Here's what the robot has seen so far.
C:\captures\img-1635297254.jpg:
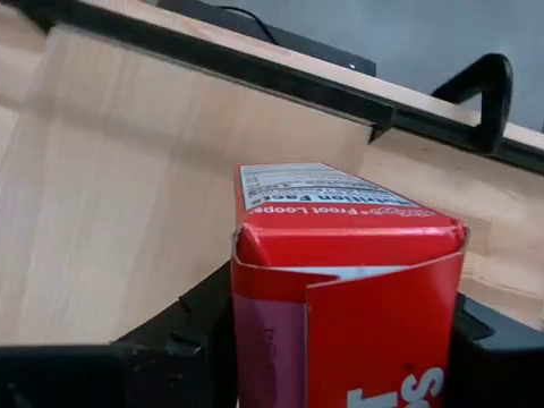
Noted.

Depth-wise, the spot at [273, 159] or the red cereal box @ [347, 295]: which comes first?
the red cereal box @ [347, 295]

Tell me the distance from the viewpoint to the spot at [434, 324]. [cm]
6.2cm

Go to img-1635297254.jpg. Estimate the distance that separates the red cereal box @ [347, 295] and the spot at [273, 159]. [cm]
15.8cm

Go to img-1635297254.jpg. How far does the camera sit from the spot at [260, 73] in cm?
20.9cm

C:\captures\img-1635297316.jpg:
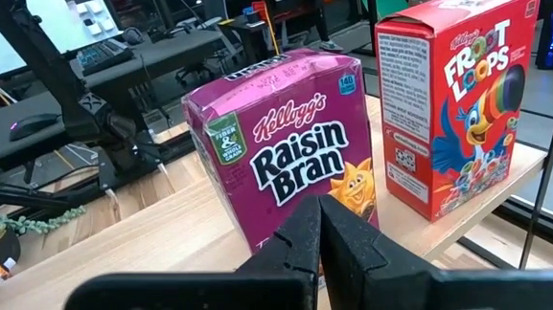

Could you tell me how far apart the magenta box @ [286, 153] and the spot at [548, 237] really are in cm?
33.8cm

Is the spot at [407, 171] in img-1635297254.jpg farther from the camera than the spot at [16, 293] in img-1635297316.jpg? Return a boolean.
true

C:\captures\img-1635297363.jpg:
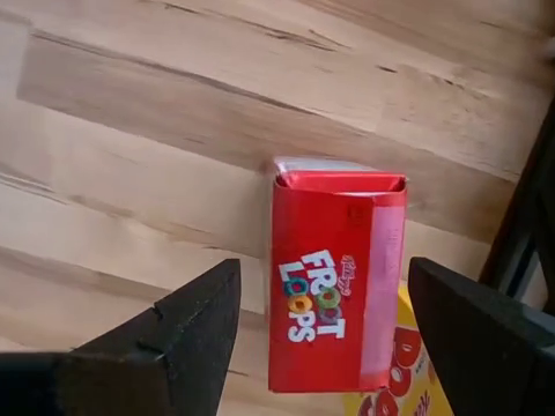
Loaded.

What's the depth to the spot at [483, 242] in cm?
23.3cm

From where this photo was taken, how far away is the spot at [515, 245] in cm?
21.9cm

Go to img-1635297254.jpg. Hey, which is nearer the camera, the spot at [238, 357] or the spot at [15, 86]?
the spot at [238, 357]

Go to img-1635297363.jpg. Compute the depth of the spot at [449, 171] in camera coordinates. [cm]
22.3cm

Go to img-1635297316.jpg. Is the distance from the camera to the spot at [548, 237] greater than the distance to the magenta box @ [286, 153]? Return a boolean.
true

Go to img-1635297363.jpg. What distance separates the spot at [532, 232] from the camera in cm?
21.0cm

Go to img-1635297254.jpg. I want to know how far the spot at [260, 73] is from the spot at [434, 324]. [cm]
17.8cm

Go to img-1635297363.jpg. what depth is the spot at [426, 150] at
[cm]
22.1cm

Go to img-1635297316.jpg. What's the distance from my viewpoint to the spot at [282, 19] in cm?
249.5cm

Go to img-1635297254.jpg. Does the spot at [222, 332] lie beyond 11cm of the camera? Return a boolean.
false

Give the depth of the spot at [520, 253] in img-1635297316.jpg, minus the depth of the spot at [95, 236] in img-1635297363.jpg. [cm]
8.2cm

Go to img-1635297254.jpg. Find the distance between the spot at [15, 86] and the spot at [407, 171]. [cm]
39.0cm

